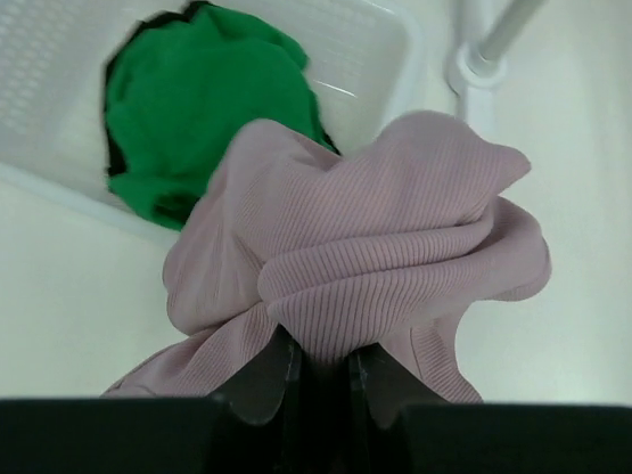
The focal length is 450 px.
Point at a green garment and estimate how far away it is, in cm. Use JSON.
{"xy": [190, 81], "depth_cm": 35.0}
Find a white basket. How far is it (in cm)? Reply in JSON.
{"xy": [43, 41], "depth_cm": 39.9}
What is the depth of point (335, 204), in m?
0.117
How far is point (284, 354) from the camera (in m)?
0.103
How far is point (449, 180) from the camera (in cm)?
12.3
